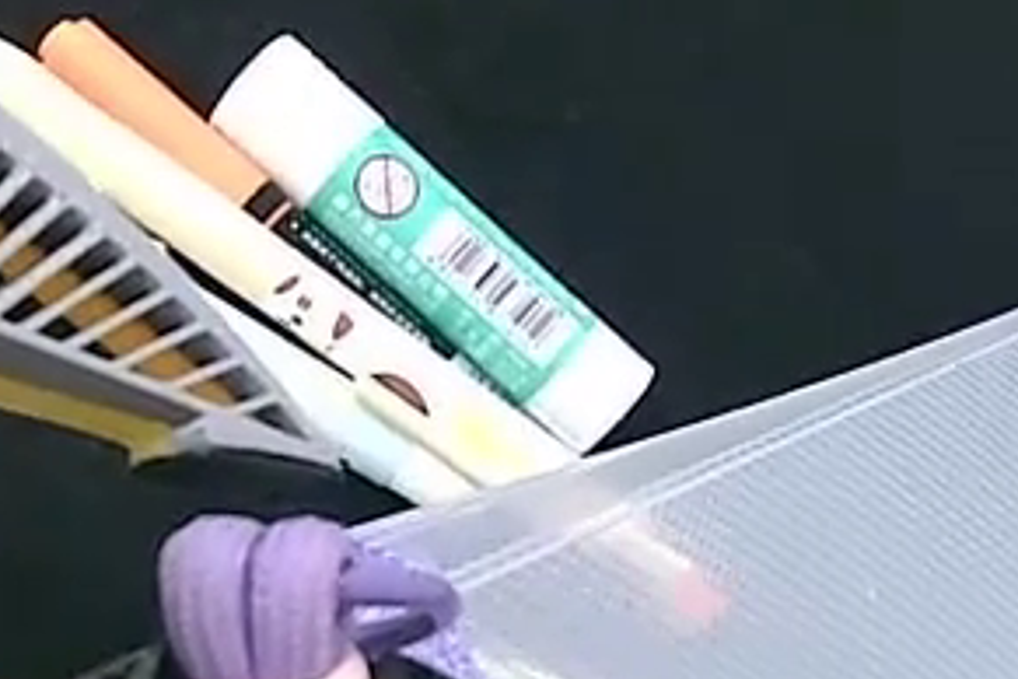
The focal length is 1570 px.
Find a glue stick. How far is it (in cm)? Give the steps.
Position in the image: (292, 113)
Opposite edges: (243, 73), (618, 420)
Apparent size = sqrt((618 - 243)**2 + (420 - 73)**2) = 511 px
Physical size ~ 8.2 cm
Distance from the camera = focal length * physical size / apparent size = 1570 * 8.2 / 511 = 25.2 cm
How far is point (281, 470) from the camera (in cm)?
14.8
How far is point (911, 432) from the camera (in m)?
0.28
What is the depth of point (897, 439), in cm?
27.7
